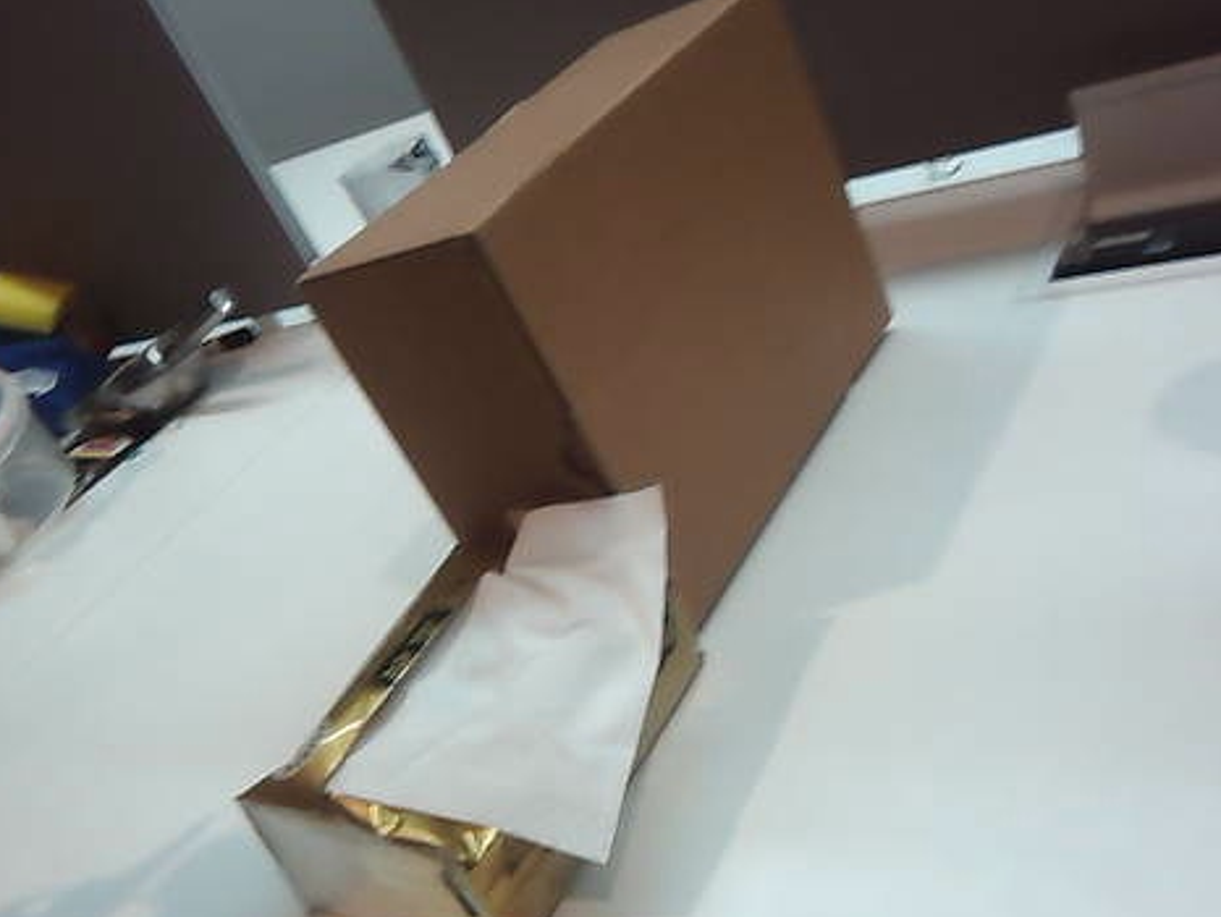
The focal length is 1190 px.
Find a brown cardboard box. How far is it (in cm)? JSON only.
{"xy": [627, 297], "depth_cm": 41.0}
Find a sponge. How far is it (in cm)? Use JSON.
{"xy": [11, 299], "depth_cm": 106.0}
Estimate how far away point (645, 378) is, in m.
0.417
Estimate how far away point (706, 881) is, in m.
0.347
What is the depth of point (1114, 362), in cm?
47.5
